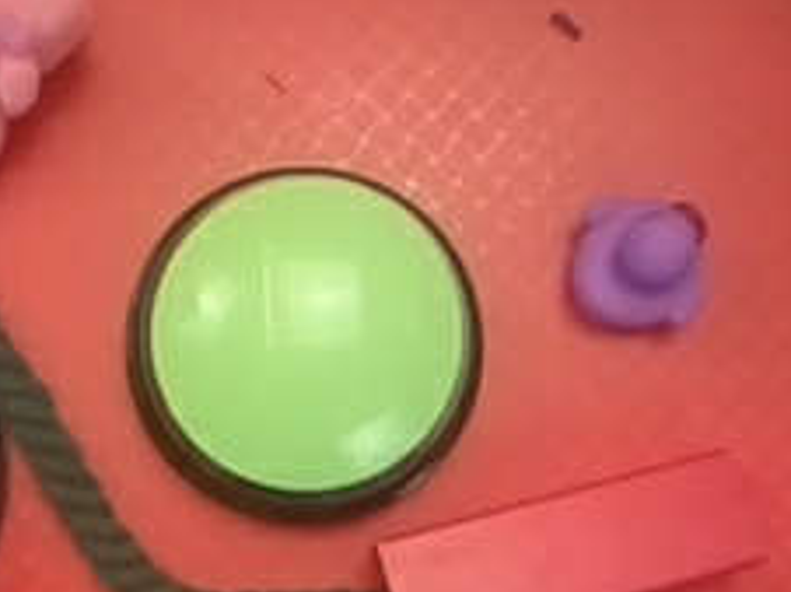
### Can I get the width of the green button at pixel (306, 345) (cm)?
8.0 centimetres

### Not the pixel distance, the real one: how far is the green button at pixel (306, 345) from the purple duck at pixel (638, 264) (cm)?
8.1 centimetres

